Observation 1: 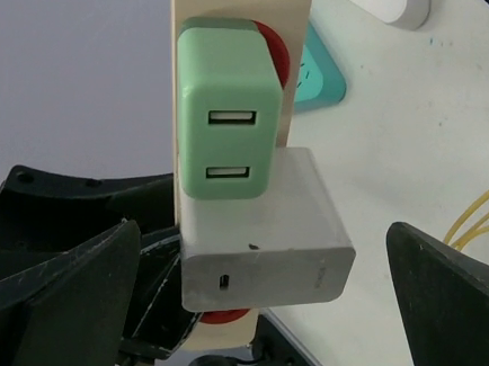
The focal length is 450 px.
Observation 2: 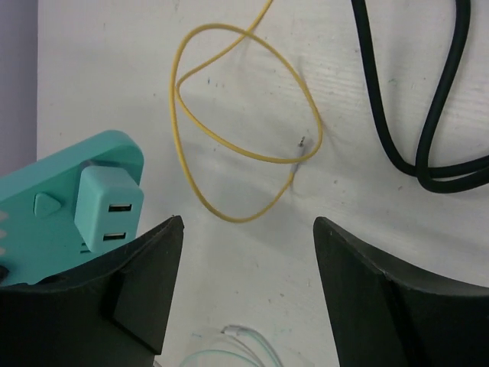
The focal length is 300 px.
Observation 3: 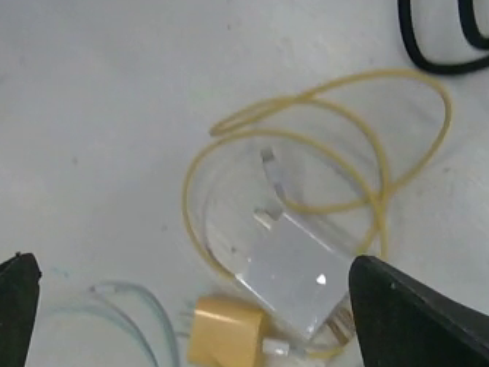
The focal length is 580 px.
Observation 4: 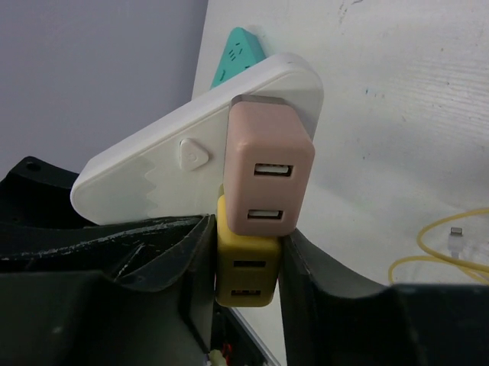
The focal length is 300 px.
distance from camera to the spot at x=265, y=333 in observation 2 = 27.9 centimetres
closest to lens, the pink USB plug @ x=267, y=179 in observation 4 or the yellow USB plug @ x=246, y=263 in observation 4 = the pink USB plug
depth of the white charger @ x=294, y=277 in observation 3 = 32.1 centimetres
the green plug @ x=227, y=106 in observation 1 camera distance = 11.2 centimetres
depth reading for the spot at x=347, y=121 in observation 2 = 21.4 centimetres
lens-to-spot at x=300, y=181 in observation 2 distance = 24.1 centimetres
